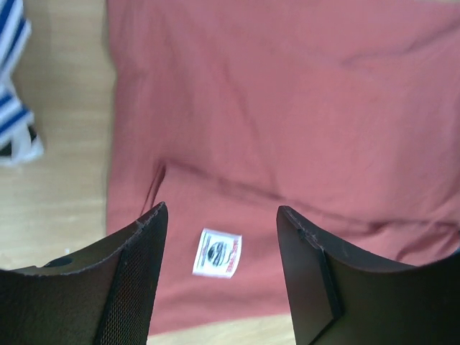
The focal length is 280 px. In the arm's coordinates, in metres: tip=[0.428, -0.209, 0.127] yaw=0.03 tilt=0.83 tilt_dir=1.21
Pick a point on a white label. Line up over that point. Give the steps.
White label: at (219, 248)
Where the gripper would land: (177, 179)
Error right in the image ≈ 0.040 m
Error up in the image ≈ -0.070 m
Image right, in the arm's axes = (cos(yaw), sin(yaw)) = (cos(0.03), sin(0.03)) = (1.000, 0.030)
Image up, in the arm's axes = (-sin(yaw), cos(yaw)) = (-0.030, 1.000)
Move = error right · image right + error up · image up = 0.040 · (1.000, 0.030) + (-0.070) · (-0.030, 1.000) = (0.042, -0.069) m
Target = tip + move = (0.428, -0.209) + (0.042, -0.069) = (0.470, -0.278) m
Length of the move = √(0.042² + (-0.069)²) = 0.081 m
Lined up already (within 0.02 m)? 0.081 ≥ 0.02, so no
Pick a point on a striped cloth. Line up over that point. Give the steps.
Striped cloth: at (21, 146)
Where the gripper would land: (177, 179)
Error right in the image ≈ -0.107 m
Error up in the image ≈ 0.030 m
Image right, in the arm's axes = (cos(yaw), sin(yaw)) = (cos(0.03), sin(0.03)) = (1.000, 0.030)
Image up, in the arm's axes = (-sin(yaw), cos(yaw)) = (-0.030, 1.000)
Move = error right · image right + error up · image up = -0.107 · (1.000, 0.030) + 0.030 · (-0.030, 1.000) = (-0.108, 0.027) m
Target = tip + move = (0.428, -0.209) + (-0.108, 0.027) = (0.320, -0.182) m
Length of the move = √((-0.108)² + 0.027²) = 0.111 m
Lined up already (within 0.02 m)? 0.111 ≥ 0.02, so no
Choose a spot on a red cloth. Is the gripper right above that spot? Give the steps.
Red cloth: at (317, 107)
Where the gripper would land: (177, 179)
Error right in the image ≈ 0.147 m
Error up in the image ≈ 0.069 m
Image right, in the arm's axes = (cos(yaw), sin(yaw)) = (cos(0.03), sin(0.03)) = (1.000, 0.030)
Image up, in the arm's axes = (-sin(yaw), cos(yaw)) = (-0.030, 1.000)
Move = error right · image right + error up · image up = 0.147 · (1.000, 0.030) + 0.069 · (-0.030, 1.000) = (0.145, 0.073) m
Target = tip + move = (0.428, -0.209) + (0.145, 0.073) = (0.573, -0.136) m
Length of the move = √(0.145² + 0.073²) = 0.162 m
Lined up (within 0.02 m)? 0.162 ≥ 0.02, so no
